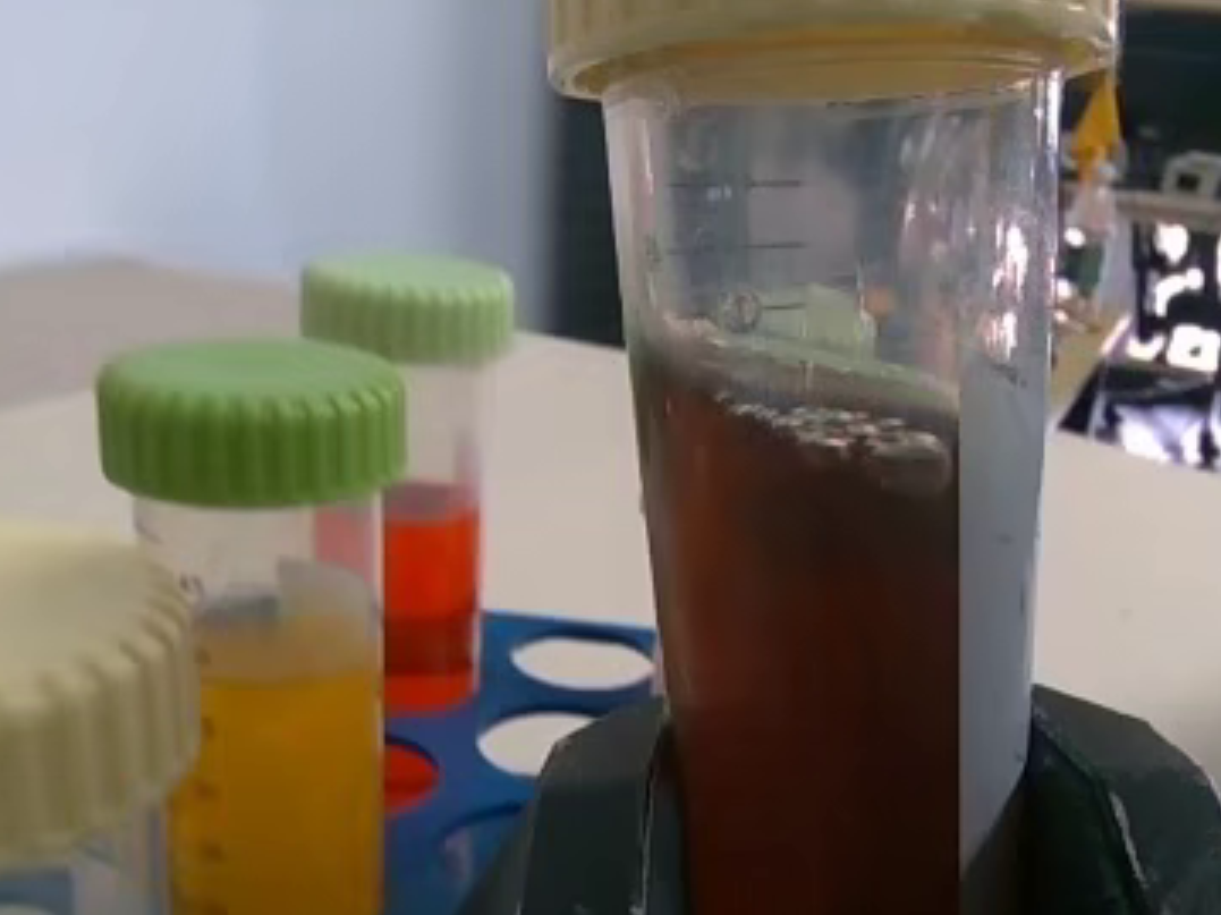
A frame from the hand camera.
The longest visible dimension of the green cap located at (253, 420) is 3.2 cm.
The green cap located at (253, 420) appears at a camera distance of 14.0 cm.
